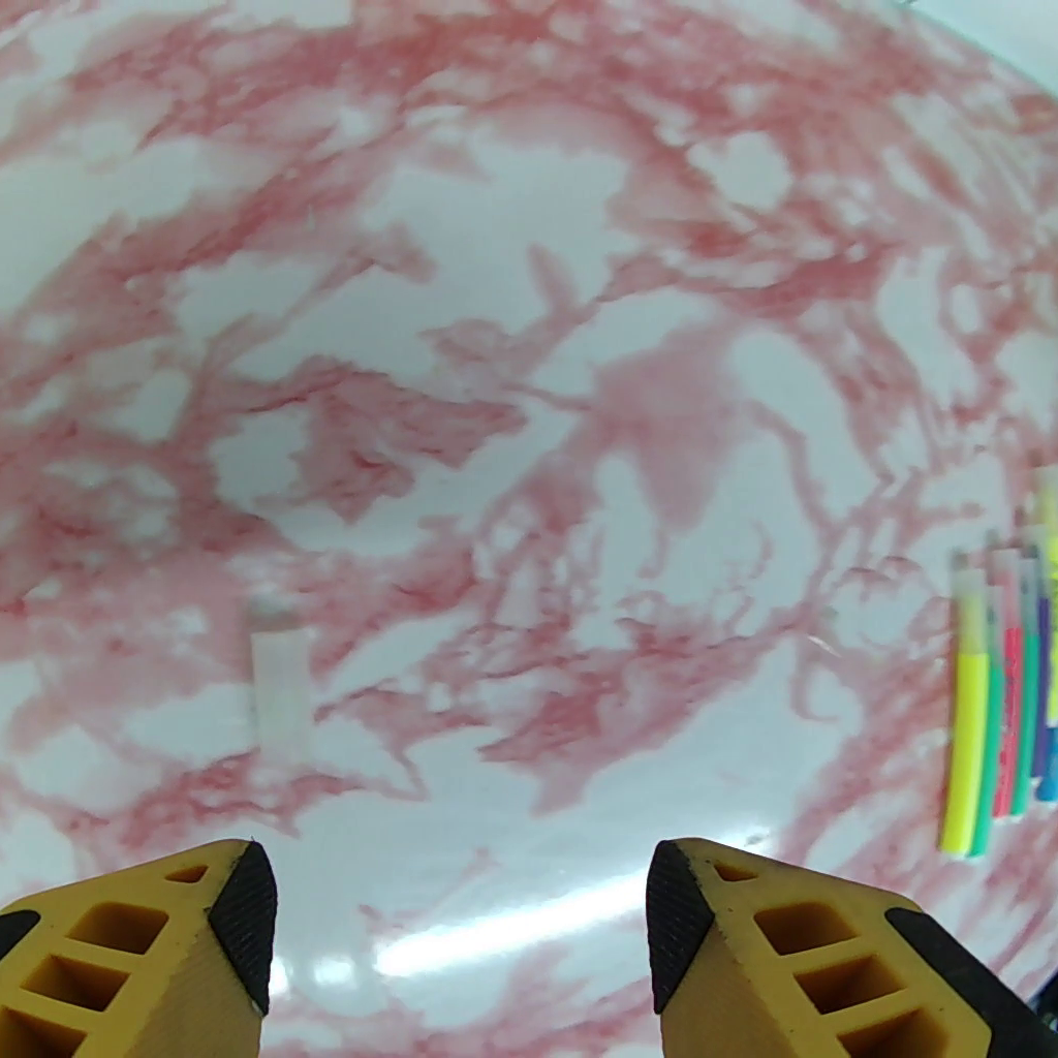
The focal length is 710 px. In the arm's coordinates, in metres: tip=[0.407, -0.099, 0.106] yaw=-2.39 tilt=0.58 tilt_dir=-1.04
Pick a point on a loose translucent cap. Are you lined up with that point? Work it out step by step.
Loose translucent cap: at (279, 692)
Spot straight below the gripper: (367, 729)
Offset right in the picture ≈ -0.025 m
Offset up in the picture ≈ 0.011 m
Picture right, in the arm's axes = (cos(yaw), sin(yaw)) = (cos(-2.39), sin(-2.39)) = (-0.731, -0.683)
Picture up, in the arm's axes = (-sin(yaw), cos(yaw)) = (0.683, -0.731)
Move = offset right × picture right + offset up × picture up = -0.025 × (-0.731, -0.683) + 0.011 × (0.683, -0.731) = (0.026, 0.009) m
New position = tip + move = (0.407, -0.099) + (0.026, 0.009) = (0.433, -0.090) m
Length of the move = √(0.026² + 0.009²) = 0.028 m
Lined up (within 0.02 m)? 0.028 ≥ 0.02, so no
